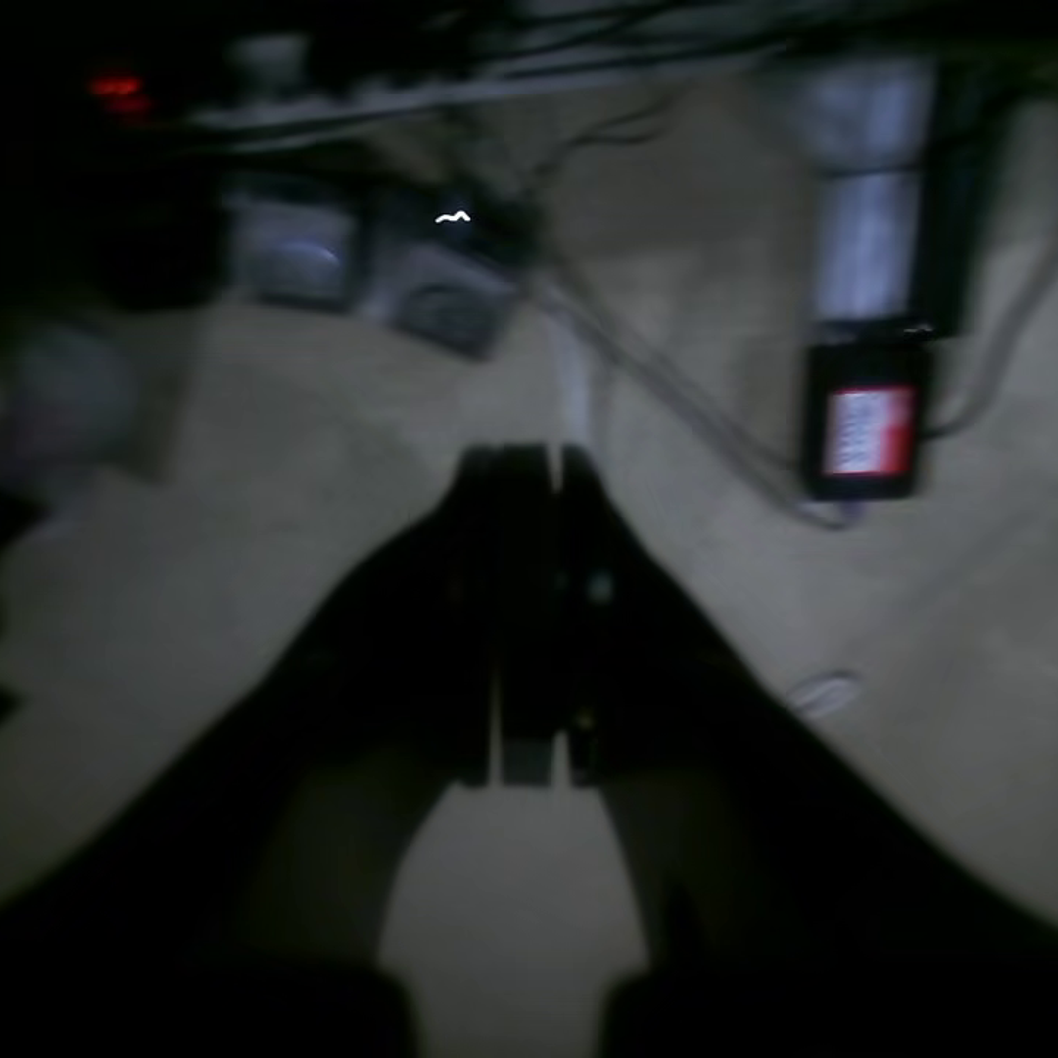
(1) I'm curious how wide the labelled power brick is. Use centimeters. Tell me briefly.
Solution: Maybe 9.5 cm.
